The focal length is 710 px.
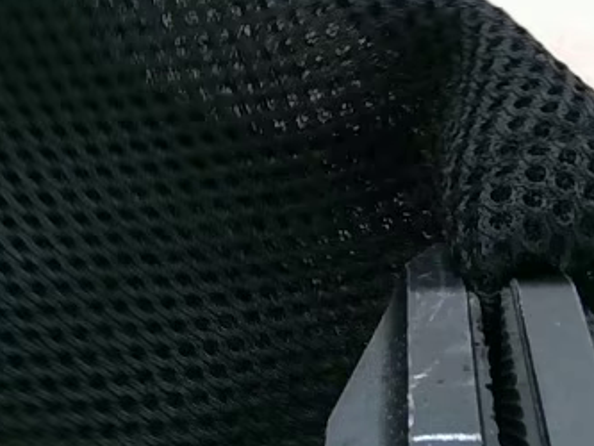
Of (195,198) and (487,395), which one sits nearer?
(487,395)

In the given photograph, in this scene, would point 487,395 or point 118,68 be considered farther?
point 118,68

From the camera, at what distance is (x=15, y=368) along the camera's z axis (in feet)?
0.35

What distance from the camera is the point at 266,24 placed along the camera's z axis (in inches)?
4.27

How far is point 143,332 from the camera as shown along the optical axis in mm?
108

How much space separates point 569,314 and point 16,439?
0.262ft

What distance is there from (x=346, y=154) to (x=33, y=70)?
52 mm

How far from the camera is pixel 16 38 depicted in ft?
0.39

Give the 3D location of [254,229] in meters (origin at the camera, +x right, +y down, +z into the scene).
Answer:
(-0.006, 0.001, 0.108)

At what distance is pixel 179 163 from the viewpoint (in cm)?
11.1

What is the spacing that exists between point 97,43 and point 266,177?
0.112ft

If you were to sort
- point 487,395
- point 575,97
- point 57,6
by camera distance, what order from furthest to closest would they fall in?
1. point 57,6
2. point 575,97
3. point 487,395

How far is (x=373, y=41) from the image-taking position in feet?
0.34

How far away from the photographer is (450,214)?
0.259 feet

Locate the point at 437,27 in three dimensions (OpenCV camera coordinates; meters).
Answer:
(0.021, -0.029, 0.102)

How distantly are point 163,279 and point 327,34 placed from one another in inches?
1.76

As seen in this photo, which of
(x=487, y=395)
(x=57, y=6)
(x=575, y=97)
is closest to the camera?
(x=487, y=395)

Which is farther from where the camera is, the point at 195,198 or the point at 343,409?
the point at 195,198

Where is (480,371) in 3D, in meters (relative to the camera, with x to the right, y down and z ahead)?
(0.017, 0.014, 0.062)

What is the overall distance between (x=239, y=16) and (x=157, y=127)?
0.070 feet

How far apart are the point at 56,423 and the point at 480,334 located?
2.61 inches

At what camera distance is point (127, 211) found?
0.11 meters

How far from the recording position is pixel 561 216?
7.3 cm
